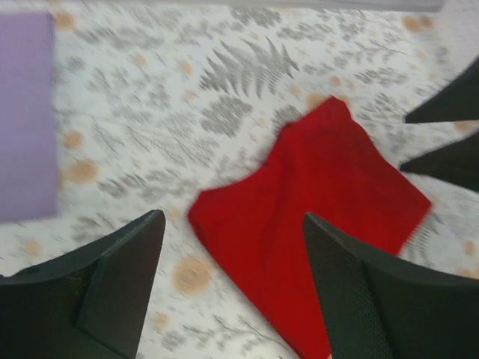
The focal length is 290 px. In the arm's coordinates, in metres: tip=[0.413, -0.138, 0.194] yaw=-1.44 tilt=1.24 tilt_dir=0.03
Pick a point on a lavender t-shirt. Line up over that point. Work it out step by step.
Lavender t-shirt: at (26, 112)
Spot straight below the gripper: (186, 254)
Error right in the image ≈ -0.172 m
Error up in the image ≈ 0.132 m
Image right, in the arm's axes = (cos(yaw), sin(yaw)) = (cos(-1.44), sin(-1.44)) = (0.130, -0.991)
Image up, in the arm's axes = (-sin(yaw), cos(yaw)) = (0.991, 0.130)
Move = error right * image right + error up * image up = -0.172 * (0.130, -0.991) + 0.132 * (0.991, 0.130) = (0.108, 0.188) m
Target = tip + move = (0.413, -0.138) + (0.108, 0.188) = (0.521, 0.050) m
Distance to move = sqrt(0.108^2 + 0.188^2) = 0.217 m
Already lined up (within 0.02 m)? 0.217 >= 0.02, so no
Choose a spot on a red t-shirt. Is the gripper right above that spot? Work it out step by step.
Red t-shirt: at (329, 179)
Spot straight below the gripper: (186, 254)
Error right in the image ≈ 0.168 m
Error up in the image ≈ 0.092 m
Image right, in the arm's axes = (cos(yaw), sin(yaw)) = (cos(-1.44), sin(-1.44)) = (0.130, -0.991)
Image up, in the arm's axes = (-sin(yaw), cos(yaw)) = (0.991, 0.130)
Move = error right * image right + error up * image up = 0.168 * (0.130, -0.991) + 0.092 * (0.991, 0.130) = (0.113, -0.155) m
Target = tip + move = (0.413, -0.138) + (0.113, -0.155) = (0.526, -0.293) m
Distance to move = sqrt(0.113^2 + (-0.155)^2) = 0.192 m
Lined up (within 0.02 m)? 0.192 >= 0.02, so no
